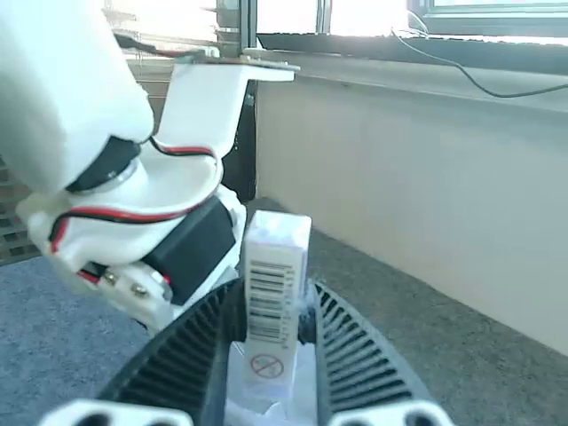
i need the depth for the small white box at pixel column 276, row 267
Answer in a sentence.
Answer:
The small white box at pixel column 276, row 267 appears at a camera distance of 107 millimeters.
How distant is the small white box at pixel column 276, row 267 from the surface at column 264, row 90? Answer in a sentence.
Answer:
A straight line from the surface at column 264, row 90 to the small white box at pixel column 276, row 267 would be 612 millimeters long.
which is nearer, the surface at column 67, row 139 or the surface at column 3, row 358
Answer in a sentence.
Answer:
In this photo, of the surface at column 67, row 139 and the surface at column 3, row 358, the one closer to the camera is the surface at column 67, row 139.
